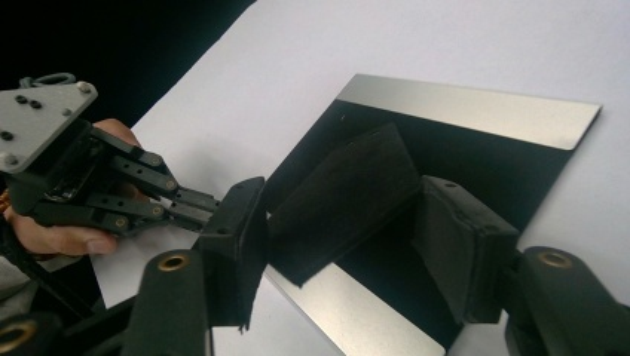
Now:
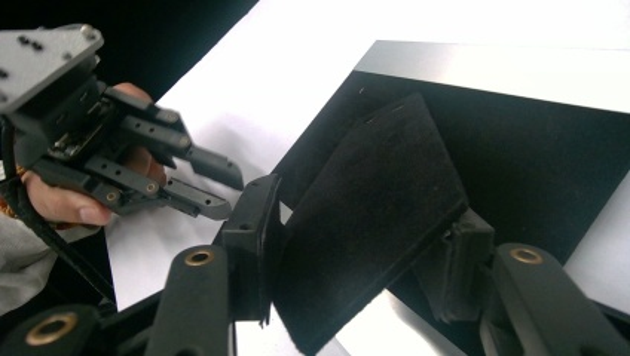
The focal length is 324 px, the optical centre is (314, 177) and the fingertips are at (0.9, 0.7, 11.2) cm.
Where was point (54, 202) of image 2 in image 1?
[57, 240]
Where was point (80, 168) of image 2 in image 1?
[83, 205]
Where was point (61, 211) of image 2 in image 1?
[68, 247]
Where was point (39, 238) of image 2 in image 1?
[21, 271]
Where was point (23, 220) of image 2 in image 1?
[7, 257]
